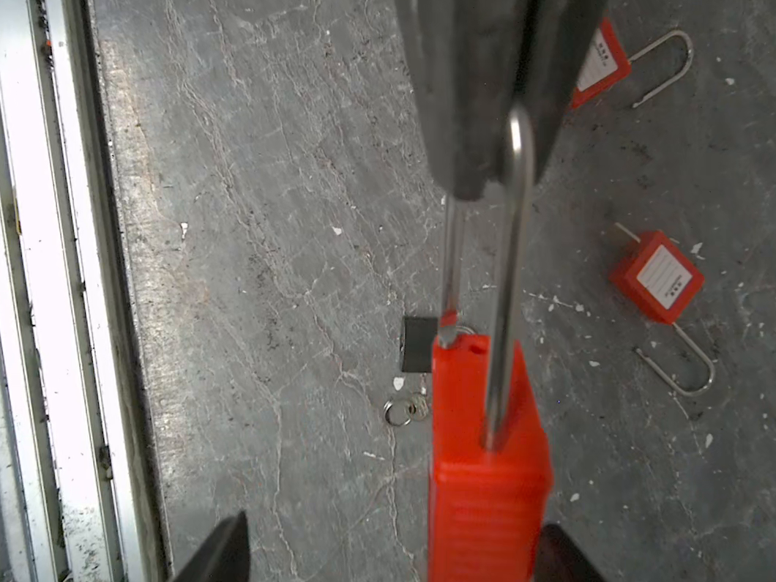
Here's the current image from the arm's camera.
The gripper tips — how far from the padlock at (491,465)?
Estimated at 2.7 cm.

